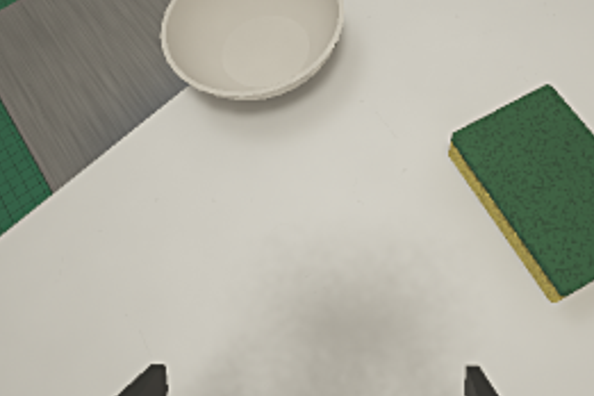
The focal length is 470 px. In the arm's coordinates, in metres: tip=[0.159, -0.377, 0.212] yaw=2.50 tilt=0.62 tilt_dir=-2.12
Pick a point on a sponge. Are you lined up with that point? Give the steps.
Sponge: at (556, 192)
Going straight down, the gripper lands at: (357, 383)
Error right in the image ≈ 0.101 m
Error up in the image ≈ 0.088 m
Image right, in the arm's axes = (cos(yaw), sin(yaw)) = (cos(2.50), sin(2.50)) = (-0.801, 0.598)
Image up, in the arm's axes = (-sin(yaw), cos(yaw)) = (-0.598, -0.801)
Move = error right * image right + error up * image up = 0.101 * (-0.801, 0.598) + 0.088 * (-0.598, -0.801) = (-0.134, -0.010) m
Goal = tip + move = (0.159, -0.377) + (-0.134, -0.010) = (0.025, -0.387) m
Distance to move = sqrt((-0.134)^2 + (-0.010)^2) = 0.134 m
Lined up (within 0.02 m)? 0.134 >= 0.02, so no
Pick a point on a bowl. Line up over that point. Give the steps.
Bowl: at (253, 26)
Going straight down, the gripper lands at: (357, 383)
Error right in the image ≈ -0.072 m
Error up in the image ≈ 0.222 m
Image right, in the arm's axes = (cos(yaw), sin(yaw)) = (cos(2.50), sin(2.50)) = (-0.801, 0.598)
Image up, in the arm's axes = (-sin(yaw), cos(yaw)) = (-0.598, -0.801)
Move = error right * image right + error up * image up = -0.072 * (-0.801, 0.598) + 0.222 * (-0.598, -0.801) = (-0.075, -0.221) m
Goal = tip + move = (0.159, -0.377) + (-0.075, -0.221) = (0.084, -0.598) m
Distance to move = sqrt((-0.075)^2 + (-0.221)^2) = 0.233 m
Lined up before the move (within 0.02 m)? 0.233 >= 0.02, so no
